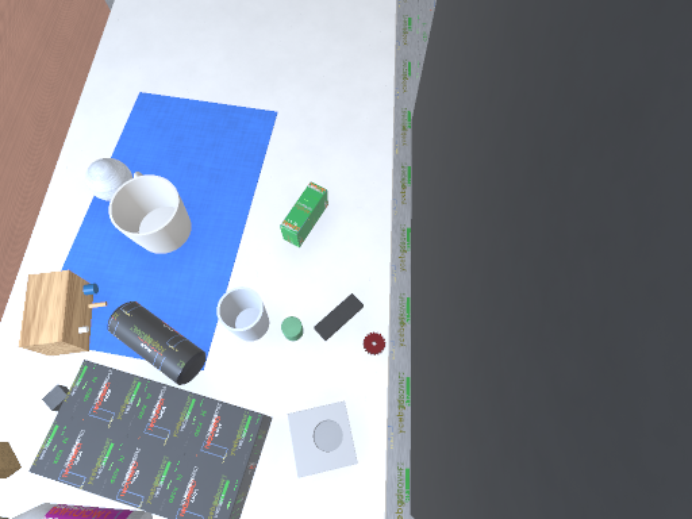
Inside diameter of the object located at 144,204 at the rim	9 centimetres
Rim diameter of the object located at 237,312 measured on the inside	5 centimetres
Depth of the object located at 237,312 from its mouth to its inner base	8 centimetres
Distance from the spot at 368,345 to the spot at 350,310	6 centimetres
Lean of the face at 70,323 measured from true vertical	1 deg
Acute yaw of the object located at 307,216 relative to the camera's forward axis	29 deg
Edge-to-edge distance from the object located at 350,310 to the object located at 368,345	3 centimetres
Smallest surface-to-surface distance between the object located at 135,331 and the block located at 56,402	9 centimetres
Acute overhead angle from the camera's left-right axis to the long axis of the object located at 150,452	16 deg
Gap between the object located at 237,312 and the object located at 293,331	2 centimetres
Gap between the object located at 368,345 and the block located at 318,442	8 centimetres
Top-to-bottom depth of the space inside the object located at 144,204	8 centimetres
